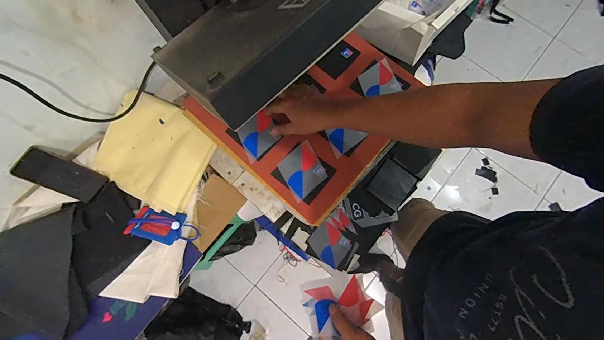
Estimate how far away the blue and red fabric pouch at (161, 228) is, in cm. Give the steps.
Opposite edges: (129, 221), (199, 236)
True size across the line of sight ≈ 16.7 cm
Size in pixels = √((199 − 129)² + (236 − 221)²) = 72 px
Focal length ≈ 260 px
Depth = focal length × true size / size in pixels = 260 × 16.7 / 72 = 60.3 cm
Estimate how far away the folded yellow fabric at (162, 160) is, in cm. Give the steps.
Opposite edges: (108, 125), (201, 177)
True size across the line of sight ≈ 26.5 cm
Size in pixels = √((201 − 108)² + (177 − 125)²) = 107 px
Depth = focal length × true size / size in pixels = 260 × 26.5 / 107 = 64.4 cm
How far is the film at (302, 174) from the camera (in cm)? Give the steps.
Opposite edges: (289, 152), (315, 188)
True size across the line of sight ≈ 8.9 cm
Size in pixels = √((315 − 289)² + (188 − 152)²) = 44 px
Depth = focal length × true size / size in pixels = 260 × 8.9 / 44 = 52.6 cm
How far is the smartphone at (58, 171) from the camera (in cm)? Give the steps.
Opposite edges: (19, 158), (98, 192)
True size across the line of sight ≈ 20.7 cm
Size in pixels = √((98 − 19)² + (192 − 158)²) = 86 px
Depth = focal length × true size / size in pixels = 260 × 20.7 / 86 = 62.6 cm
